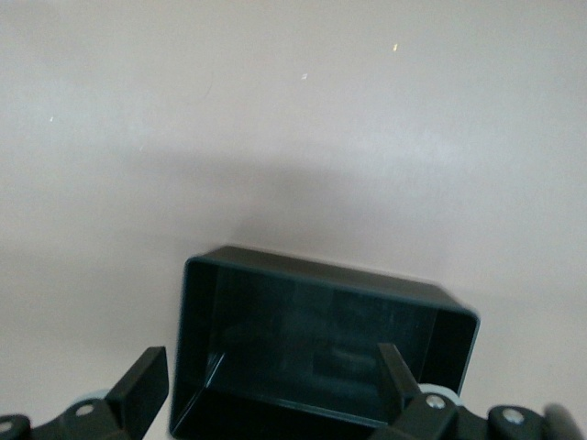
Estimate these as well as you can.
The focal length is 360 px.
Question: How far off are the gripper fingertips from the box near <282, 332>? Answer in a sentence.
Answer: The straight-line distance between the gripper tips and the box near <282, 332> is 0.351m.

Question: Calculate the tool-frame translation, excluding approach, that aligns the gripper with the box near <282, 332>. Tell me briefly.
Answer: Go 0.006m to the left and 0.135m down.

